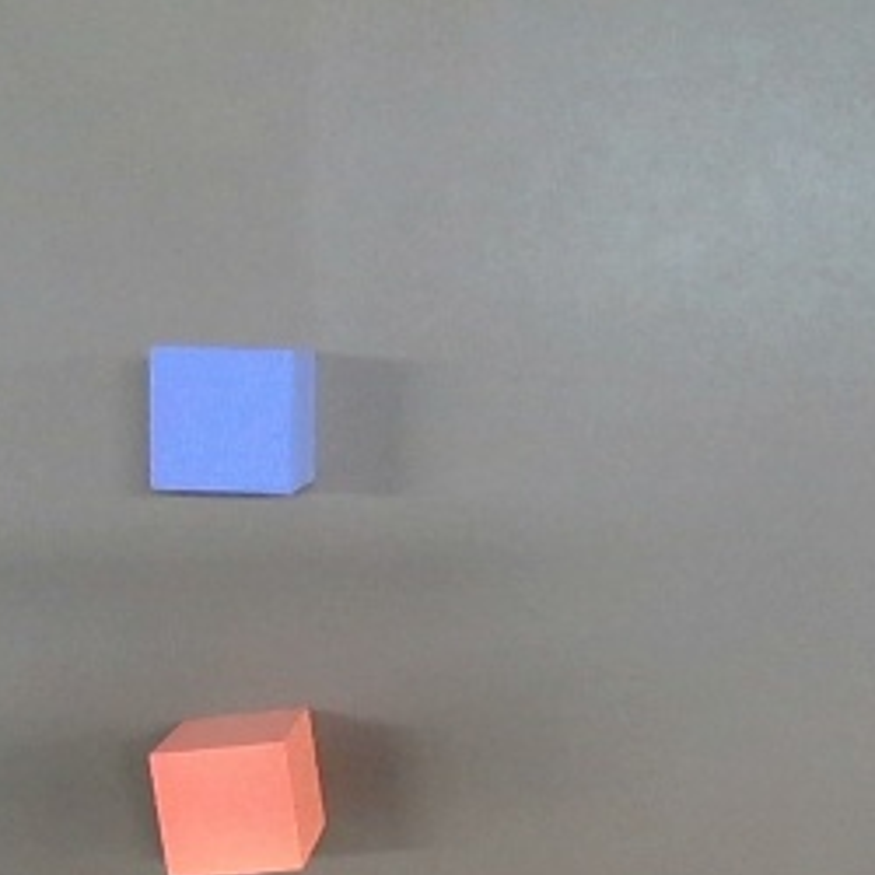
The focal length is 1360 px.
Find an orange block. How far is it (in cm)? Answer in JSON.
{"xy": [232, 778], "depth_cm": 60.1}
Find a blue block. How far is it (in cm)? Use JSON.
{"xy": [232, 411], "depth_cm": 56.9}
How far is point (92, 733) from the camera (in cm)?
66.4
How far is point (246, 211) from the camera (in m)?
0.61
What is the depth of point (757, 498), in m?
0.63
